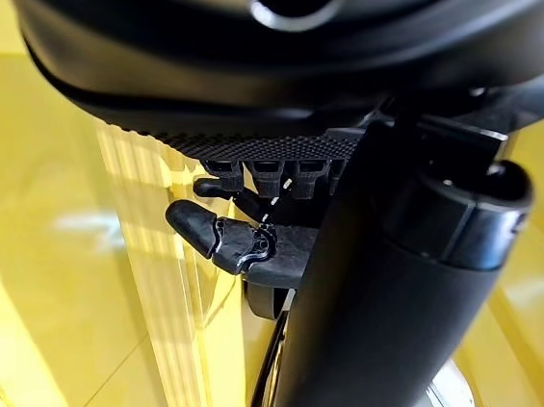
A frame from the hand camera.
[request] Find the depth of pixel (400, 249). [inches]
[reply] 2.4
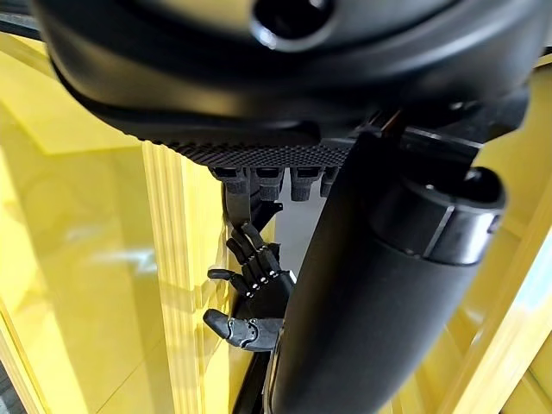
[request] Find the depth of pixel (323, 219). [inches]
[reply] 2.9
